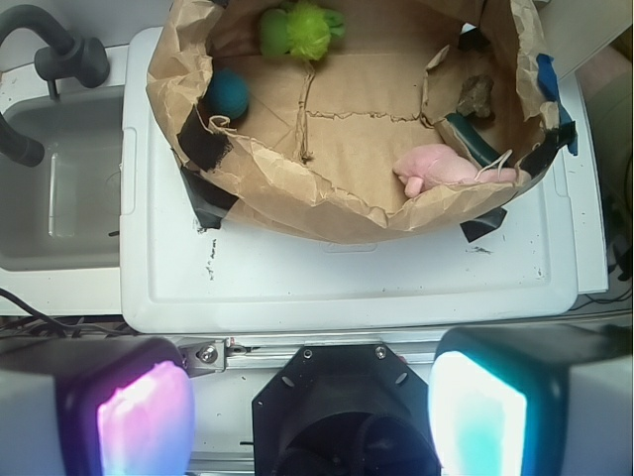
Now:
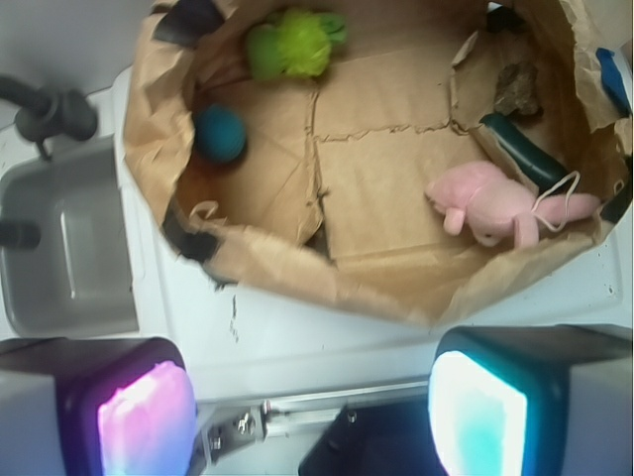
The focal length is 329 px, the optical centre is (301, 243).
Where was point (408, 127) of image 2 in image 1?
[385, 115]
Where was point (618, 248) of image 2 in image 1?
[548, 238]
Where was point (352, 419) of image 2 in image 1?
[307, 356]
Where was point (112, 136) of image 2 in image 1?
[122, 85]
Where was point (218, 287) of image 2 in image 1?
[201, 229]
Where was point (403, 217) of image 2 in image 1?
[372, 187]
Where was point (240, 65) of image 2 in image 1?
[250, 42]
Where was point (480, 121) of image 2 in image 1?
[444, 117]
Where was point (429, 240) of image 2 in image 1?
[391, 209]
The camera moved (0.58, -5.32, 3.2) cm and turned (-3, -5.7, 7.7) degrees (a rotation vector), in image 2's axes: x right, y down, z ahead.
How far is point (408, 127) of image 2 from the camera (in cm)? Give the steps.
Match in image 1: (385, 115)
Lens distortion: small
With the camera's turn undone = (385, 115) rotated by (3, 5.7, -7.7) degrees = (403, 78)
Parallax in y = 78 - 127 = -49 px
Pixels from centre = 78 - 243 = -165 px
Depth = (focal length * move down - pixels from centre * move ahead) / parallax = (329 * (-5.32) - (-165) * 3.2) / (-49) = (-1750.28 - (-528)) / (-49) = -1222.28 / (-49) = 24.9 cm
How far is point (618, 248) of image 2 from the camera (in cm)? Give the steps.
Match in image 1: (548, 238)
Lens distortion: too large to triangulate
Depth by eye ~ 21.9 cm
